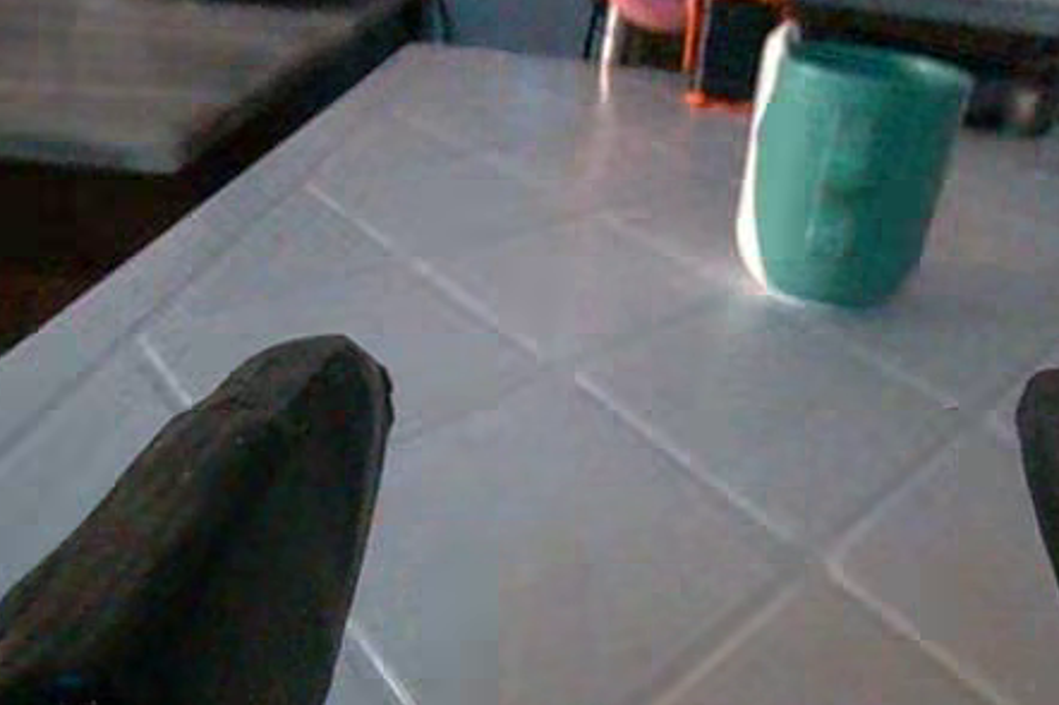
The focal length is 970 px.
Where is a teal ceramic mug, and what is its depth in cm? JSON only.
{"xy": [856, 125], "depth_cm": 34.0}
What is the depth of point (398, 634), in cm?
20.7
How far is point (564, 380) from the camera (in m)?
0.315
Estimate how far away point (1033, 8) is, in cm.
77.0
